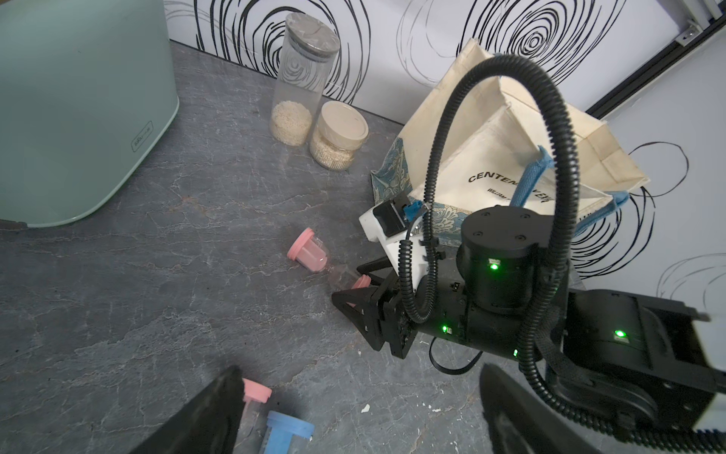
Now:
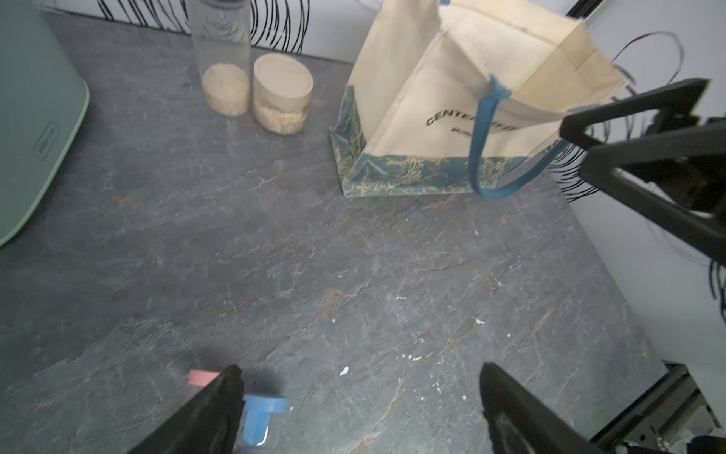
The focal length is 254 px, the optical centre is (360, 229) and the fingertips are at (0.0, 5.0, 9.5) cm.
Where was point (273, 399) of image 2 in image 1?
[297, 419]
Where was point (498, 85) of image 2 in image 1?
[547, 155]
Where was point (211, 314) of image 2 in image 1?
[247, 323]
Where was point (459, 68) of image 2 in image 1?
[512, 137]
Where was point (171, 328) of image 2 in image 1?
[208, 329]
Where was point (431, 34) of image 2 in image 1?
[494, 106]
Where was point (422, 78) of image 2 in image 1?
[477, 141]
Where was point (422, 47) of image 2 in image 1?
[484, 115]
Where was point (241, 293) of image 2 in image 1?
[277, 307]
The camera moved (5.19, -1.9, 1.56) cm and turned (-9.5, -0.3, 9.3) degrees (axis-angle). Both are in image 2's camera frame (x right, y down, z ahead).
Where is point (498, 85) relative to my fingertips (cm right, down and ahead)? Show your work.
Same point in image 1: (547, 155)
Lens distortion: small
Without the rotation = (547, 155) rotated by (9.5, 0.3, -9.3) degrees = (544, 73)
Disparity in x = 544 − 498 = 46 px
Pixels from centre = 544 − 360 = 184 px
Depth = (focal length × move right − pixels from centre × move ahead) / disparity = (254 × 5.19 − 184 × 1.56) / 46 = (1318.26 − 287.04) / 46 = 1031.22 / 46 = 22.4 cm
Right of the camera ≈ 12.2 cm
Down from the camera ≈ -11.9 cm
From the fingertips = (right, down, depth) − fingertips = (12.2, -11.9, 22.4) − (0.0, 5.0, 9.5) = (12.2, -16.9, 12.9) cm
Would closing now pinch that exact spot? no
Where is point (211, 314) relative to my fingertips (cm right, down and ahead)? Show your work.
Same point in image 1: (247, 323)
Lens distortion: small
Without the rotation = (247, 323) rotated by (9.5, 0.3, -9.3) degrees = (267, 293)
Disparity in x = 267 − 211 = 56 px
Pixels from centre = 267 − 360 = -93 px
Depth = (focal length × move right − pixels from centre × move ahead) / disparity = (254 × 5.19 − (-93) × 1.56) / 56 = (1318.26 − (-145.08)) / 56 = 1463.34 / 56 = 26.1 cm
Right of the camera ≈ -15.4 cm
Down from the camera ≈ 8.2 cm
From the fingertips = (right, down, depth) − fingertips = (-15.4, 8.2, 26.1) − (0.0, 5.0, 9.5) = (-15.4, 3.2, 16.6) cm
Would closing now pinch that exact spot? no
